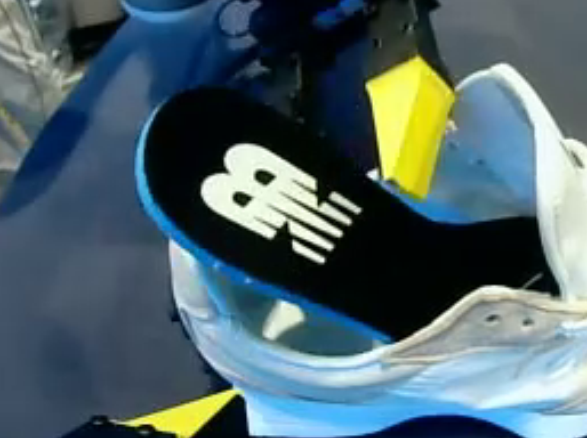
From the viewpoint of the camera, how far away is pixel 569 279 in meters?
0.14

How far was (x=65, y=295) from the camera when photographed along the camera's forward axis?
317mm

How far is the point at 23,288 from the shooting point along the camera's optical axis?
330 mm

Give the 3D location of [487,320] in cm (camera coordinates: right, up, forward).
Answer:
(6.0, -3.3, 14.1)

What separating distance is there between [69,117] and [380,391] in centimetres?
44.0

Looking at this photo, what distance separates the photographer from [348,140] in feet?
0.57

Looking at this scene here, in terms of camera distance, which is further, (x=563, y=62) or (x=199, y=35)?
(x=199, y=35)

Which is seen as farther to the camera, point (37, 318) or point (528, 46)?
point (528, 46)

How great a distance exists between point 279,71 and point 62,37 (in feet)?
8.25

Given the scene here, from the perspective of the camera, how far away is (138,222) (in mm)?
346

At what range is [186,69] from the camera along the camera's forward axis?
18.75 inches

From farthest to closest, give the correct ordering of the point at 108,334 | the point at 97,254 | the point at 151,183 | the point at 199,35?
1. the point at 199,35
2. the point at 97,254
3. the point at 108,334
4. the point at 151,183

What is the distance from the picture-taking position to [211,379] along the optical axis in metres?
0.26

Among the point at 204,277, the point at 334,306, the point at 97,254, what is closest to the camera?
the point at 334,306

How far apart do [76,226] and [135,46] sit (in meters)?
0.28

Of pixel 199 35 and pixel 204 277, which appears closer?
pixel 204 277

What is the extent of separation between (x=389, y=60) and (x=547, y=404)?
156 millimetres

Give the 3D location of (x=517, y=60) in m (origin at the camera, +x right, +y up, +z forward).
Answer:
(0.202, 0.152, 0.397)

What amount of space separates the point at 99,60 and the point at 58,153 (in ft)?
0.56

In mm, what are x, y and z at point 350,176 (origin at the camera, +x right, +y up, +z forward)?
(17, 13, 144)

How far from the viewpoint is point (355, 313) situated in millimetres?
135

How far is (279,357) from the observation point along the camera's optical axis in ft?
0.56

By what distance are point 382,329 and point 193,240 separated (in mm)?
67
